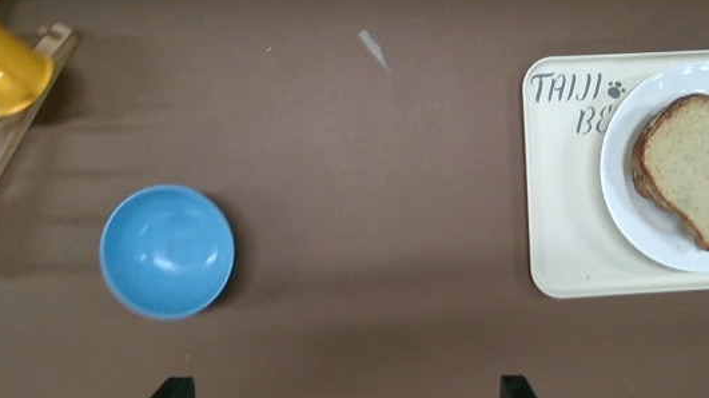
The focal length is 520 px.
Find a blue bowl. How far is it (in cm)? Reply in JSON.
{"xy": [168, 245], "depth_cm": 56.1}
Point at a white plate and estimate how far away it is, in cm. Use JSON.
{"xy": [654, 231], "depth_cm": 56.6}
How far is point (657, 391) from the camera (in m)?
0.580
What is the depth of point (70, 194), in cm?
56.7
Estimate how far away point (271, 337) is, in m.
0.572
